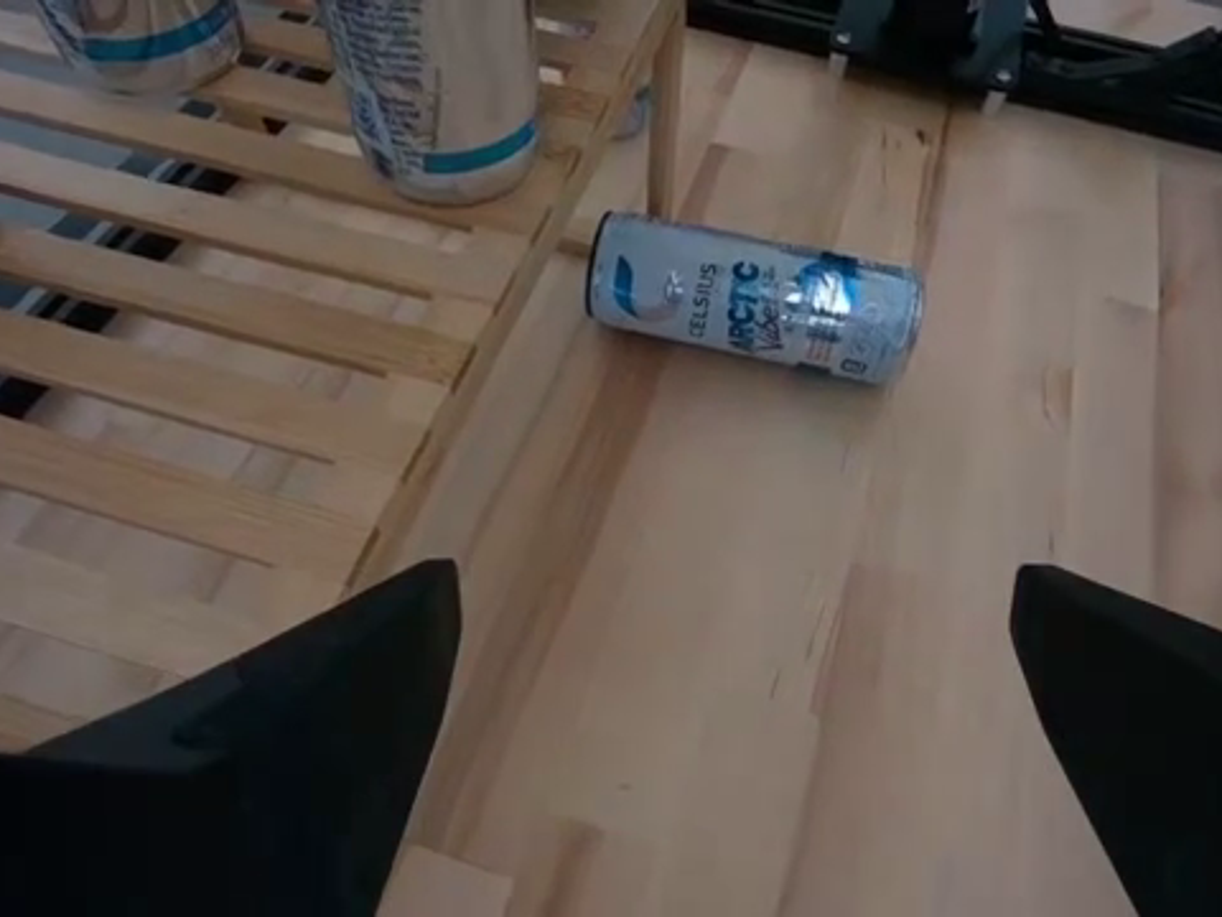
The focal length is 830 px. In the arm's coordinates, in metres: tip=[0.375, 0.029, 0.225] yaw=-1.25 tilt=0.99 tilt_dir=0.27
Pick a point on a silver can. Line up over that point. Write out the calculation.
Silver can: pixel (148, 47)
Going straight down, the gripper lands at: (670, 899)
Gap right in the picture ≈ -0.161 m
Gap up in the picture ≈ 0.185 m
Picture right, in the arm's axes = (cos(yaw), sin(yaw)) = (cos(-1.25), sin(-1.25)) = (0.315, -0.949)
Picture up, in the arm's axes = (-sin(yaw), cos(yaw)) = (0.949, 0.315)
Move = gap right × picture right + gap up × picture up = -0.161 × (0.315, -0.949) + 0.185 × (0.949, 0.315) = (0.125, 0.211) m
Target = tip + move = (0.375, 0.029) + (0.125, 0.211) = (0.500, 0.240) m
Length of the move = √(0.125² + 0.211²) = 0.245 m
Lined up before the move (within 0.02 m)? 0.245 ≥ 0.02, so no
